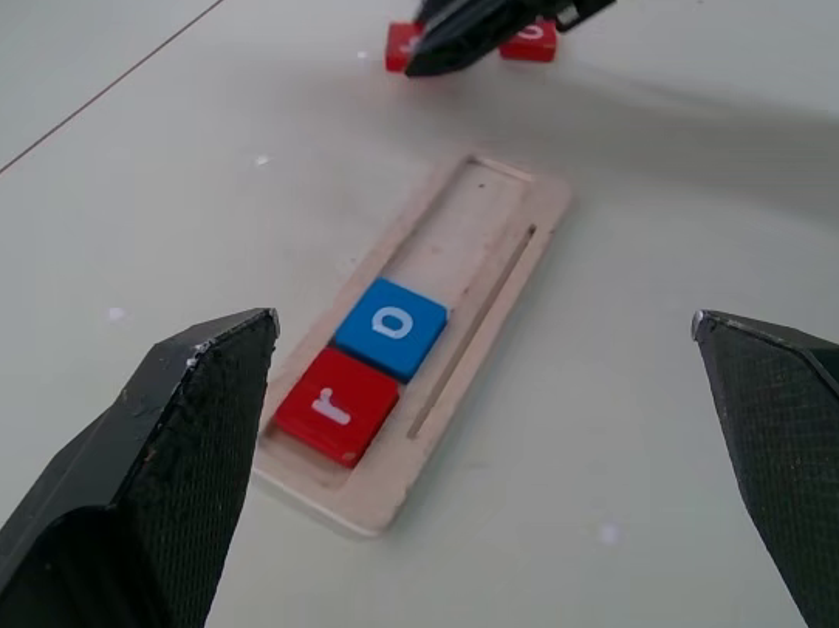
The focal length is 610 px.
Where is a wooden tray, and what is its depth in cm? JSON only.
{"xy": [465, 245], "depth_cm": 24.8}
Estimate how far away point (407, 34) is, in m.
0.319
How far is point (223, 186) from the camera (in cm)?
26.2
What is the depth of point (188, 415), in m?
0.070
